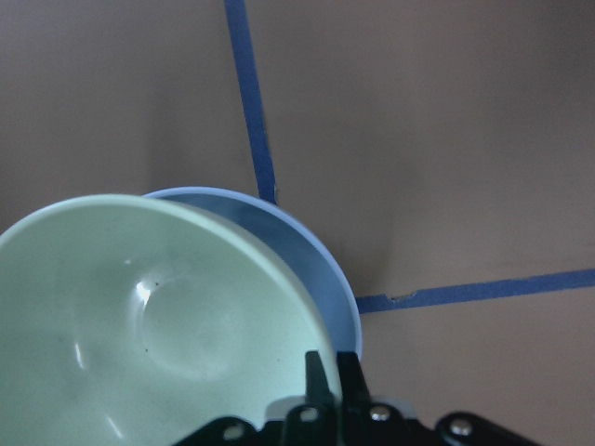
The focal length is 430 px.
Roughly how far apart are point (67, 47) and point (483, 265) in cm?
24.5

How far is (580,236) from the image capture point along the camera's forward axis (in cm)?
21.9

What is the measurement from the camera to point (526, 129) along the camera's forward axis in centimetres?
21.0

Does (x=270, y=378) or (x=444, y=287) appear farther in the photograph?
(x=444, y=287)

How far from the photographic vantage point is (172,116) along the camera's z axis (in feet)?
0.743

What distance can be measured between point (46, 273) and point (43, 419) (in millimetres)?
56

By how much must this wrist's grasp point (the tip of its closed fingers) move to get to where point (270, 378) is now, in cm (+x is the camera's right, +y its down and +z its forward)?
(-2.5, 1.1, 3.1)

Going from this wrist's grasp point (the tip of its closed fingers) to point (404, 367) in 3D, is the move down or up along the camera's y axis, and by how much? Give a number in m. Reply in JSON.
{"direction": "down", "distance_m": 0.024}

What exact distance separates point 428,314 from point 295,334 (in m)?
0.090

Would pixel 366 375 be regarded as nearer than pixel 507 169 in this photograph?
No

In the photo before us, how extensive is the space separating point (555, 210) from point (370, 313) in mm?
108

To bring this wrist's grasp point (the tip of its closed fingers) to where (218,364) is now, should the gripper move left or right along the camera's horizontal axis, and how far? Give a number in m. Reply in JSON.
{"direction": "left", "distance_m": 0.050}

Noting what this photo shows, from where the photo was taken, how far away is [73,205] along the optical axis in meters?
0.143

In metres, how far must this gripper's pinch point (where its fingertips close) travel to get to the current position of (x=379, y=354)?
0.092

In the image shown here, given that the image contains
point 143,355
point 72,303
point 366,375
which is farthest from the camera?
point 366,375

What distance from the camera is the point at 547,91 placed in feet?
0.675

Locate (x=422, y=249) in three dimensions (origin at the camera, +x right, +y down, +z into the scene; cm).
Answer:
(6.5, 1.4, 22.9)

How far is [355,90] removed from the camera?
0.215 metres

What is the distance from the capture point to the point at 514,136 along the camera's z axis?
0.212 metres

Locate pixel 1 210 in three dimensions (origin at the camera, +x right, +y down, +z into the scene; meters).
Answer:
(-0.172, -0.007, 0.248)

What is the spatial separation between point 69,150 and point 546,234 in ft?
0.841

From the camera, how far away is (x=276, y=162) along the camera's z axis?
0.742 ft

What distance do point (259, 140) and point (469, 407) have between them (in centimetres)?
19.0

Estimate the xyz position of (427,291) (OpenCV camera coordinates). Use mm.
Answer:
(69, 37, 233)

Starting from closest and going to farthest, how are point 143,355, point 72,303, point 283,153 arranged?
point 72,303 < point 143,355 < point 283,153

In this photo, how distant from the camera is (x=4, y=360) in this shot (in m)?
0.154

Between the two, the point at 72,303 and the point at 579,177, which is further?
the point at 579,177
